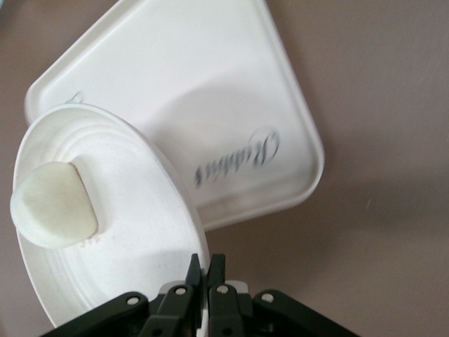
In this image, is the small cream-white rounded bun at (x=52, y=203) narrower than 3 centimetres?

No.

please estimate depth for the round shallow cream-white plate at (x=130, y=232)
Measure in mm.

About 189 millimetres.

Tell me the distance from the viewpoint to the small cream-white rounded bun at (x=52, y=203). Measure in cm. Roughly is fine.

About 20 centimetres.

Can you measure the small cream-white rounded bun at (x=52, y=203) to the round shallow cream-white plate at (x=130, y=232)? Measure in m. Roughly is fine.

About 0.06 metres.

